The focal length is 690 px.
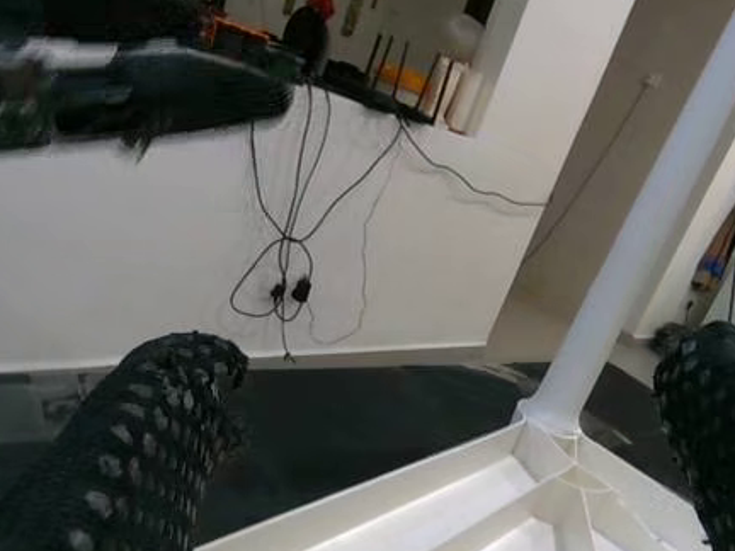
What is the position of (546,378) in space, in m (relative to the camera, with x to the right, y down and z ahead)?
(0.136, 0.078, 0.517)

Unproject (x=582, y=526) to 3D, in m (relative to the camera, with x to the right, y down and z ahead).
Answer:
(0.131, 0.153, 0.411)

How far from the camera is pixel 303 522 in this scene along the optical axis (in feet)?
1.067

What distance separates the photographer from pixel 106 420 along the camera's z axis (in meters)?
0.073

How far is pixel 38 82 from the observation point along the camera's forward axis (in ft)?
0.684

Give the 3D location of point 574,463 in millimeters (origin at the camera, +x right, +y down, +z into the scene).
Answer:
(144, 131, 474)

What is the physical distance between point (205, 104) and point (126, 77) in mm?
25

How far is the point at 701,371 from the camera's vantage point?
8.7cm

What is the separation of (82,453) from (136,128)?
177mm

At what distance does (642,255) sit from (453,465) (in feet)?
0.637

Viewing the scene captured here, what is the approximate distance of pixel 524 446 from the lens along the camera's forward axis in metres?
0.495

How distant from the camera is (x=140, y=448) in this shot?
0.072 meters

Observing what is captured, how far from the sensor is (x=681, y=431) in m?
0.090

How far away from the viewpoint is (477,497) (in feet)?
1.398

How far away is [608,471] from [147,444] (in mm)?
467

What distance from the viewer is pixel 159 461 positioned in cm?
7.5
